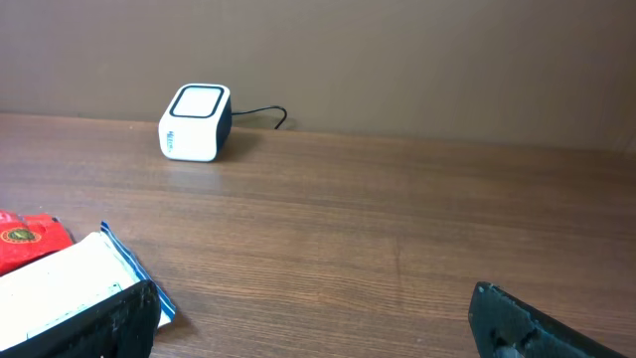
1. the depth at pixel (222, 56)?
Roughly 57.1 centimeters from the viewpoint.
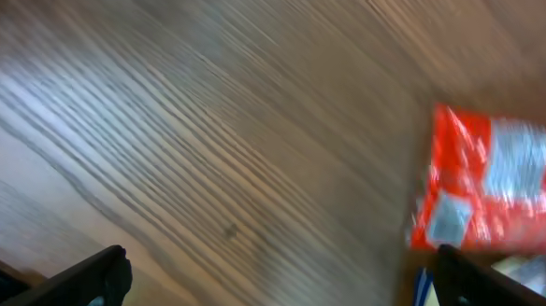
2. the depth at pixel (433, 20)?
Roughly 18.8 centimeters from the viewpoint.
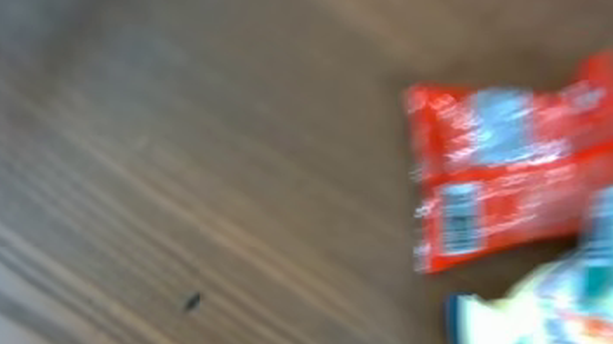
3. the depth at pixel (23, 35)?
Roughly 30.7 centimeters from the viewpoint.
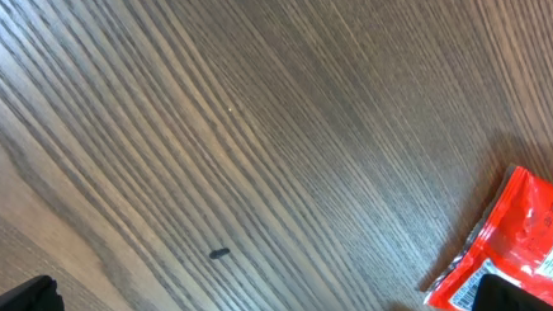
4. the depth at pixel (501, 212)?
Roughly 23.4 centimeters from the viewpoint.
